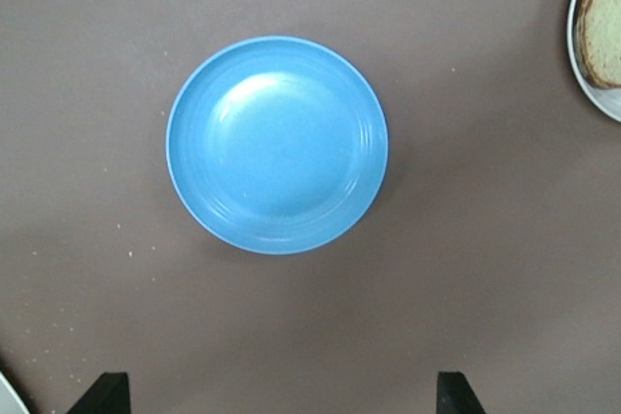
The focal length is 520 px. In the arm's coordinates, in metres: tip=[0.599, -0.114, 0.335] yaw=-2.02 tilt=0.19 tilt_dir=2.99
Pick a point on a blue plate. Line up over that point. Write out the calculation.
Blue plate: at (279, 134)
Going straight down, the gripper lands at: (285, 156)
Error right in the image: about -0.005 m
Error up in the image: about 0.021 m
Image right, in the arm's axes = (cos(yaw), sin(yaw)) = (cos(-2.02), sin(-2.02)) = (-0.434, -0.901)
Image up, in the arm's axes = (-sin(yaw), cos(yaw)) = (0.901, -0.434)
Move = error right * image right + error up * image up = -0.005 * (-0.434, -0.901) + 0.021 * (0.901, -0.434) = (0.021, -0.005) m
Goal = tip + move = (0.599, -0.114) + (0.021, -0.005) = (0.620, -0.119) m
Distance to move = sqrt(0.021^2 + (-0.005)^2) = 0.022 m
Lined up already (within 0.02 m)? 0.022 >= 0.02, so no
